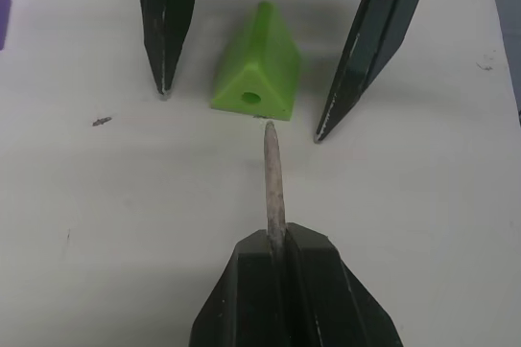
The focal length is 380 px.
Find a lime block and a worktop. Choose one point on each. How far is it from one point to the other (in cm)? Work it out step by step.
Lime block: pixel (258, 64), depth ~ 12.5 cm
Worktop: pixel (82, 265), depth ~ 12.6 cm
Difference across the image ~ 8.9 cm
Depth difference = 12.6 - 12.5 = 0.1 cm
Straight-line distance = sqrt(difference across the image**2 + depth difference**2) = sqrt(8.9**2 + 0.1**2) = 8.9 cm
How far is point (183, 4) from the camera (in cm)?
13.3
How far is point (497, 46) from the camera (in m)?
0.159
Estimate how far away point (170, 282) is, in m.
0.124
